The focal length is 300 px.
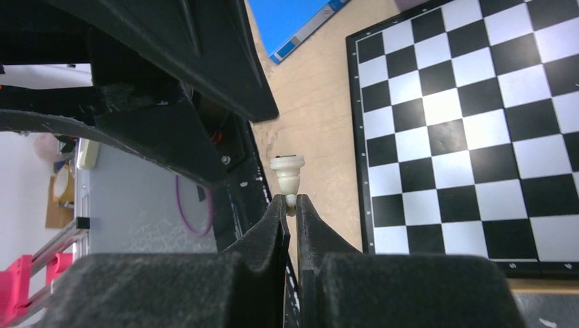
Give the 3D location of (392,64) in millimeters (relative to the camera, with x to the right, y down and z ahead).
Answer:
(107, -114, 324)

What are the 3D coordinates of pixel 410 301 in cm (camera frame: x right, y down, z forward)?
(1.2, 1.4, 3.1)

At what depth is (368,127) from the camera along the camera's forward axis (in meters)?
0.326

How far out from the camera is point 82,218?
0.684m

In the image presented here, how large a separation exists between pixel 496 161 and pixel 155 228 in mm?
522

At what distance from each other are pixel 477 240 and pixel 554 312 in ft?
0.226

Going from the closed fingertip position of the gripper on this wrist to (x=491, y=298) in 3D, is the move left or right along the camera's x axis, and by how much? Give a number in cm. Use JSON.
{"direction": "right", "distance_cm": 2.2}

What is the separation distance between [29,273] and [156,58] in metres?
0.994

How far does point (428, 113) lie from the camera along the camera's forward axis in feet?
0.958

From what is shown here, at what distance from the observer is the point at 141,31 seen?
0.098 meters

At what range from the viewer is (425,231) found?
0.273m

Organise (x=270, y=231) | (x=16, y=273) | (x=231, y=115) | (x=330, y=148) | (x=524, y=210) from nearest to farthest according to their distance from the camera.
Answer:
(x=270, y=231)
(x=524, y=210)
(x=330, y=148)
(x=231, y=115)
(x=16, y=273)

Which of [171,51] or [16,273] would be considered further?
[16,273]

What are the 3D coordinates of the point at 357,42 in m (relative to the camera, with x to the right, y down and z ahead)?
(0.075, -0.152, 0.357)

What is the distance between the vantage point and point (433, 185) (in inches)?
10.88

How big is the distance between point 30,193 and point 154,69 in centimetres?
276.4

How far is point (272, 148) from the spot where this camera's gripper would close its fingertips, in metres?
0.279

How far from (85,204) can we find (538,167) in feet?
2.833

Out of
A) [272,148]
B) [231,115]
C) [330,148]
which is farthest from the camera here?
[231,115]

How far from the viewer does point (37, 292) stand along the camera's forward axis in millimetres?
738

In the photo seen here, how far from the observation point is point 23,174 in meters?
2.168

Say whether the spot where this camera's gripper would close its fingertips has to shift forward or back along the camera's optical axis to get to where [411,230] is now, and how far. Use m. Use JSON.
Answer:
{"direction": "forward", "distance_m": 0.130}

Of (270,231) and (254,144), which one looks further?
(254,144)

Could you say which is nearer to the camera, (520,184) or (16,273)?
(520,184)

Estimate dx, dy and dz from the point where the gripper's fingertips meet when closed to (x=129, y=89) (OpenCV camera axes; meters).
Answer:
(-0.094, -0.061, 0.020)

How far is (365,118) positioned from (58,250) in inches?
32.29

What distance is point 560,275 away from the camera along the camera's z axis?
21.6cm
